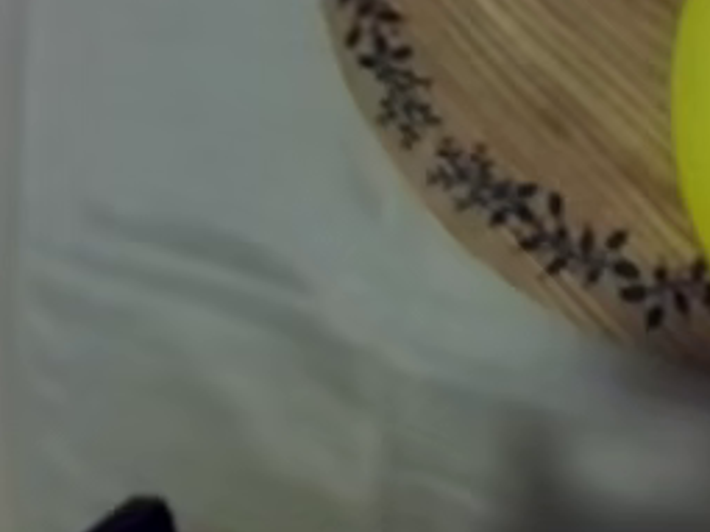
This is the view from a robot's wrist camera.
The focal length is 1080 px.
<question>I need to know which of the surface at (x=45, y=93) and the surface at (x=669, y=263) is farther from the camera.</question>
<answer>the surface at (x=45, y=93)</answer>
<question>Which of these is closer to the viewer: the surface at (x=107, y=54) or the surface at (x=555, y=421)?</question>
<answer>I'd say the surface at (x=555, y=421).</answer>
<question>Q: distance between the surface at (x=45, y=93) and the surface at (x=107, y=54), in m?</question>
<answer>They're about 0.034 m apart.</answer>
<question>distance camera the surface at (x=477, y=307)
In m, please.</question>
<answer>Roughly 0.410 m.</answer>
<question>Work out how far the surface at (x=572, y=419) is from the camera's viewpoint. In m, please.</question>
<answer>It's about 0.395 m away.</answer>
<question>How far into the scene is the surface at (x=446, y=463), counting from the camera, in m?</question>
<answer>Maybe 0.431 m.</answer>
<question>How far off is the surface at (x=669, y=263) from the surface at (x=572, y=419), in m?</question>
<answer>Straight line: 0.079 m.</answer>
